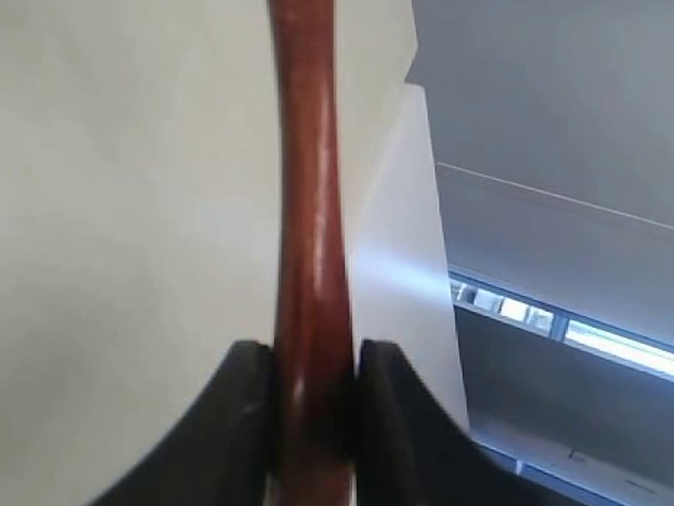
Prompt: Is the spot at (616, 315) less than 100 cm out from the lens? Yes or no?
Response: No

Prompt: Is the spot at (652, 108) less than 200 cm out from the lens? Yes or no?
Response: Yes

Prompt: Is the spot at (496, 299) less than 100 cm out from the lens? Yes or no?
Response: No

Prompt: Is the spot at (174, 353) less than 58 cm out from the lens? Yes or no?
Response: Yes

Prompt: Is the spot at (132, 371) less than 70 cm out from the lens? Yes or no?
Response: Yes

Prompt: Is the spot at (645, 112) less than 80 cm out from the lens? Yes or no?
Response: No

